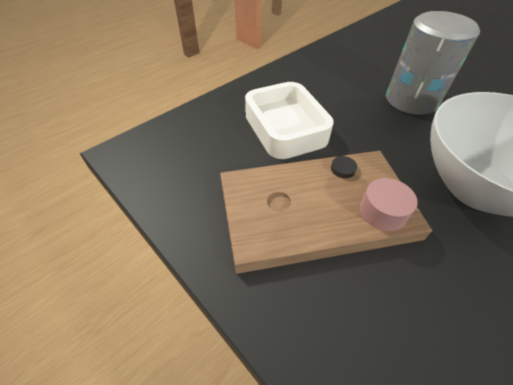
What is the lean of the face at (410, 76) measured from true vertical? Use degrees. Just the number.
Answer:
0
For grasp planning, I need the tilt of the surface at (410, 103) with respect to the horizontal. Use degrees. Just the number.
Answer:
90
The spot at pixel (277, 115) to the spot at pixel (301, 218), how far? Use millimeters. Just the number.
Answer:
175
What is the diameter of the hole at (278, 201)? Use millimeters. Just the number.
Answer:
25
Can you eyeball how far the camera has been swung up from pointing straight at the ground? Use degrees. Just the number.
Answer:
39
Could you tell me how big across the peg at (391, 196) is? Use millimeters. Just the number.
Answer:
45
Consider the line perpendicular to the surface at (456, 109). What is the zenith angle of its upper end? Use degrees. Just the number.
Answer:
72
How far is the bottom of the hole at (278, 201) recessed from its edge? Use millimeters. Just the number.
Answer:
5
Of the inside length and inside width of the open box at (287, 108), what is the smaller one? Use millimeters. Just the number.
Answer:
68
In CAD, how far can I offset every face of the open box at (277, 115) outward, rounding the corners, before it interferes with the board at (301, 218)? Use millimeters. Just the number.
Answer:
25
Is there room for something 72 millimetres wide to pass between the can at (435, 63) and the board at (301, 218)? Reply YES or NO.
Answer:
YES
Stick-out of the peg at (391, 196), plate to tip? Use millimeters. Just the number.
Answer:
24
